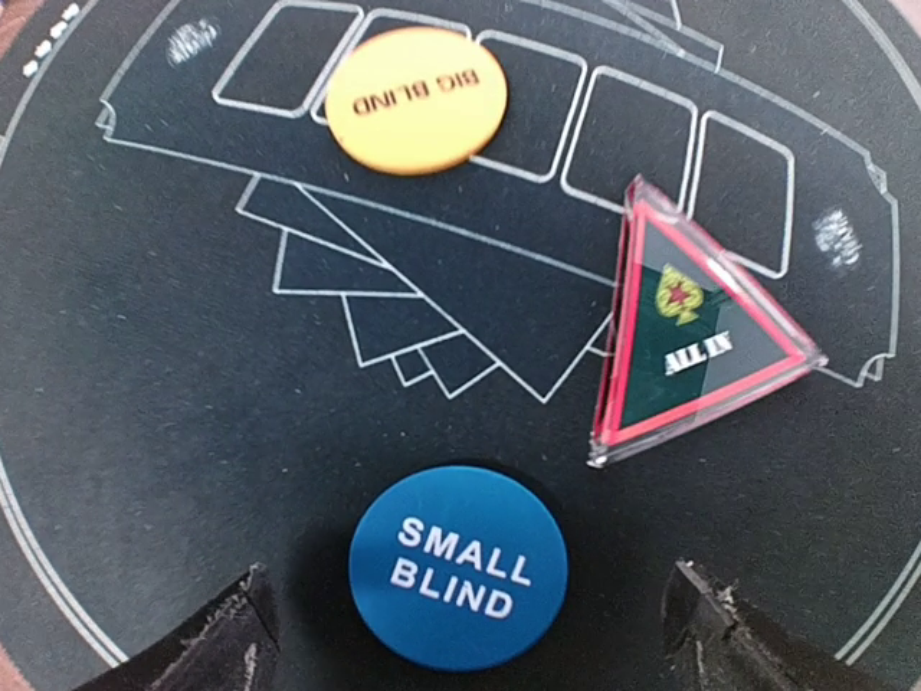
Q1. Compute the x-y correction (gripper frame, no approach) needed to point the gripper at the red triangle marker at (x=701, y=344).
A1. right: 5.4 centimeters / up: 4.4 centimeters

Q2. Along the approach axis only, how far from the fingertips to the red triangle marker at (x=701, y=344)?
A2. 3.5 centimeters

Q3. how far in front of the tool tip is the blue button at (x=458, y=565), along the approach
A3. 0.9 centimeters

